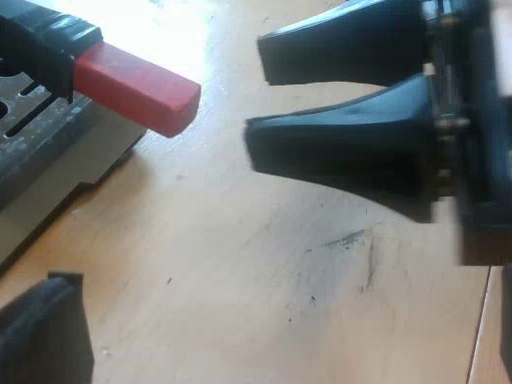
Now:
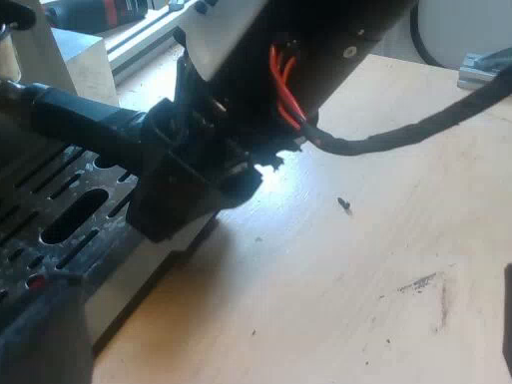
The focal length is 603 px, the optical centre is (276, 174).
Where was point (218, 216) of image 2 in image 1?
[135, 147]
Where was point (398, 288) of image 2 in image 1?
[326, 243]
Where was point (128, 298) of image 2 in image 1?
[25, 233]
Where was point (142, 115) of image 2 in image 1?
[65, 18]
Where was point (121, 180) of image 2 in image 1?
[24, 92]
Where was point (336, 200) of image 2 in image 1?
hidden
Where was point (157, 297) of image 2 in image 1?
[59, 233]
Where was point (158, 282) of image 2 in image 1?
[61, 216]
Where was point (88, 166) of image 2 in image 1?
out of view
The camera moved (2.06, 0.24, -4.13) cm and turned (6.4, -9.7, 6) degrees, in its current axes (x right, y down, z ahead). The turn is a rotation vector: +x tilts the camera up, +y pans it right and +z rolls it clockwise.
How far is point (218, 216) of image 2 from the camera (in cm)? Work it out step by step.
In image 1: (135, 147)
Lens distortion: small
With the camera's turn undone = (135, 147) rotated by (-6.4, 9.7, -6) degrees = (241, 224)
Parallax in x = 241 - 218 = 23 px
Pixels from centre = 241 - 276 = -35 px
Depth = (focal length · move right - pixels from centre · move ahead) / parallax = (603 · 2.06 - (-35) · (-4.13)) / 23 = (1242.18 - 144.55) / 23 = 1097.63 / 23 = 47.7 cm
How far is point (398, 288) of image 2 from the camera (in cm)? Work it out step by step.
In image 1: (326, 243)
Lens distortion: small
With the camera's turn undone = (326, 243) rotated by (-6.4, 9.7, -6) degrees = (444, 304)
Parallax in x = 444 - 398 = 46 px
Pixels from centre = 444 - 276 = 168 px
Depth = (focal length · move right - pixels from centre · move ahead) / parallax = (603 · 2.06 - 168 · (-4.13)) / 46 = (1242.18 - (-693.84)) / 46 = 1936.02 / 46 = 42.1 cm
